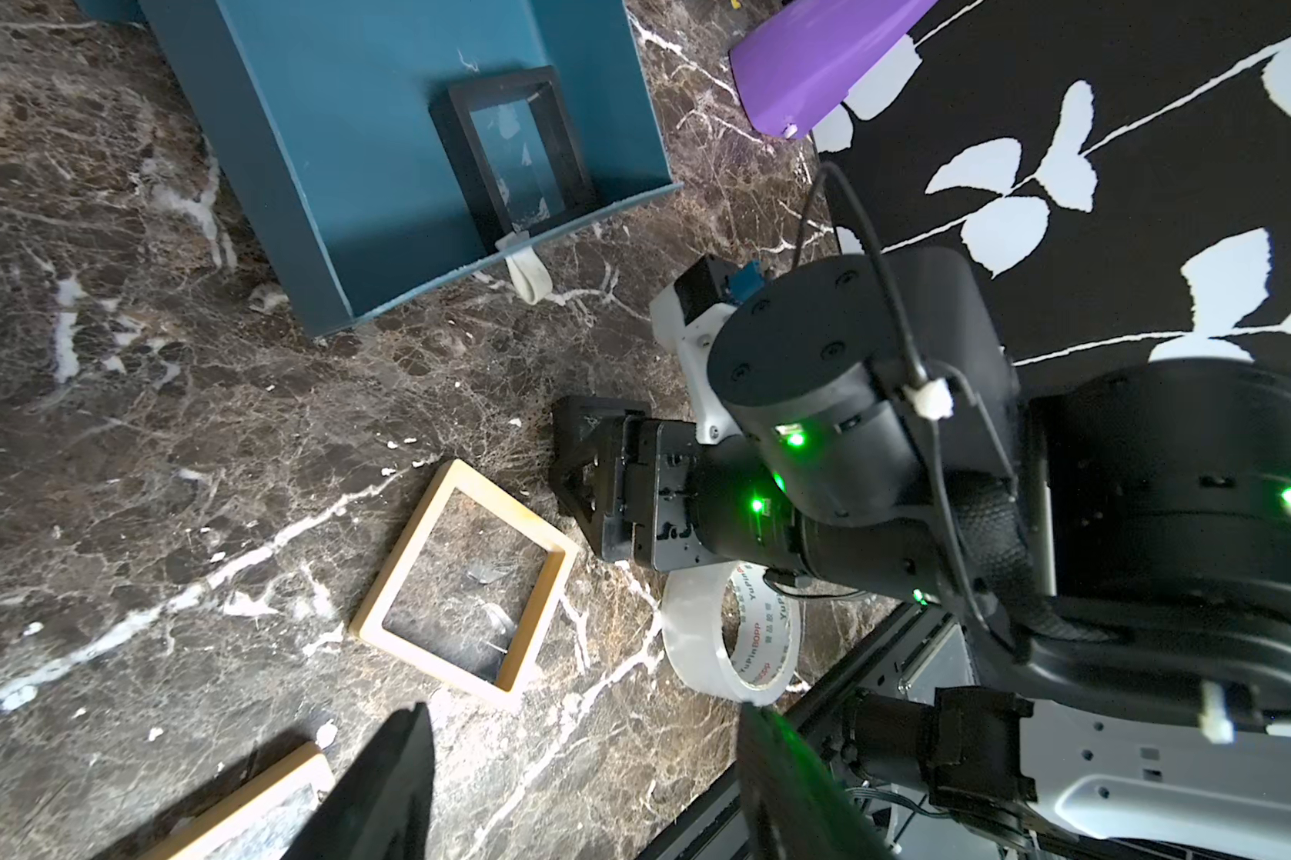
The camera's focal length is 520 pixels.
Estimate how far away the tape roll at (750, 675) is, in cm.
38.2
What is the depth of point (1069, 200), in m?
0.533
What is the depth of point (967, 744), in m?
0.359
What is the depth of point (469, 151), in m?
0.240
